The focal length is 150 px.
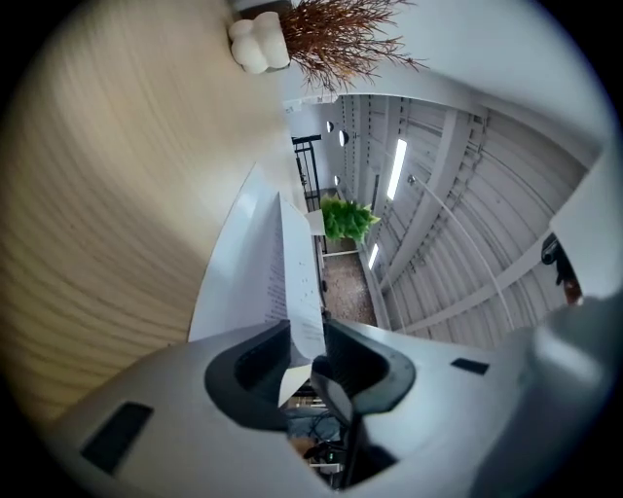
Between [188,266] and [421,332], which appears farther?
[421,332]

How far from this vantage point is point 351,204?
0.524 m

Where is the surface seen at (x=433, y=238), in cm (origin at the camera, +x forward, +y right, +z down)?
(230.1, 231.5, -19.3)

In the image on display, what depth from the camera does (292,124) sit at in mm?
4127

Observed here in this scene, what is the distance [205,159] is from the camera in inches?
3.91

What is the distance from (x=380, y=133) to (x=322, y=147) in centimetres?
205.6

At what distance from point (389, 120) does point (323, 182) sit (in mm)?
3269

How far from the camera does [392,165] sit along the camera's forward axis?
308.7 cm

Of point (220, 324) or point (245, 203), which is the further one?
point (245, 203)

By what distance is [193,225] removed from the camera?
3.42 inches

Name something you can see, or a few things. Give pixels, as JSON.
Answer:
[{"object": "small white ornament", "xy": [259, 40]}, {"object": "raised leaf", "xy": [292, 263]}]

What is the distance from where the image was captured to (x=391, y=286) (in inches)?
157.01

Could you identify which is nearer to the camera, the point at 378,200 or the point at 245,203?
the point at 245,203

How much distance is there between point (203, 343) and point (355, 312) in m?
4.865

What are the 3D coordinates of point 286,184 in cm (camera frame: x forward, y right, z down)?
(42.7, -7.3, -19.9)

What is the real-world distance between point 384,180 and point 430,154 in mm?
1696

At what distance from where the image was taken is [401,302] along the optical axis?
3.642 m

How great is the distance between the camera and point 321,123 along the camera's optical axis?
4139 mm
